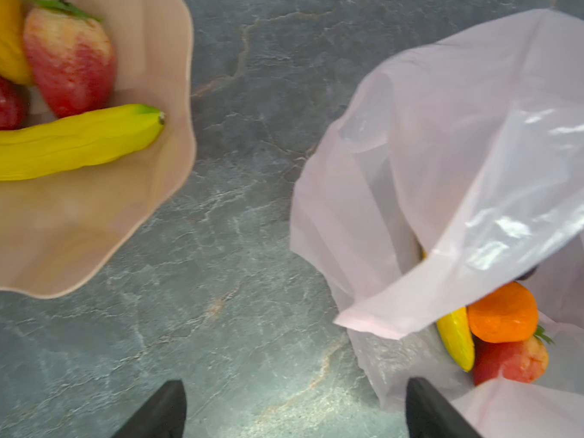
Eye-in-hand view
If the gripper moved right, as seen from its wrist camera, would that carry it toward the strawberry at pixel (511, 358)?
yes
If this photo were flipped left-to-right, on which side would the banana appear, left or right?
left
If the camera wanted to lean toward the banana, which way would it lean, left or right?
right
Suppose someone nudged the strawberry at pixel (511, 358) closer to the gripper. In the camera's view, would it shift left or right?
left
Turned upside down by a half turn, would the image show the bag at pixel (498, 158) in its left half?
yes
